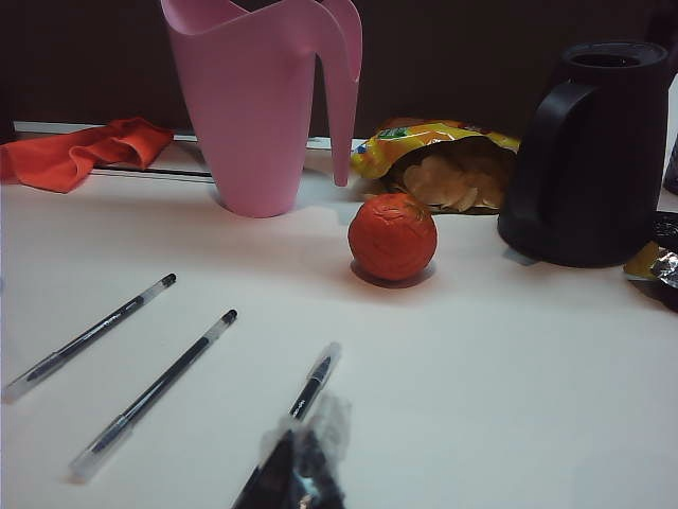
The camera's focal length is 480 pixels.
Query: Left or right of the claw is the pen near column 88, row 461?
Result: left
Query: In the wrist camera image, what side-to-side and up-down translation aligns the tool tip with the pink watering can near column 246, row 64, in m?
Result: left: 0.084 meters; up: 0.003 meters
Query: The pen near column 88, row 461 — how far ahead of the fingertips along the approach axis, in m?
Result: 0.100 meters
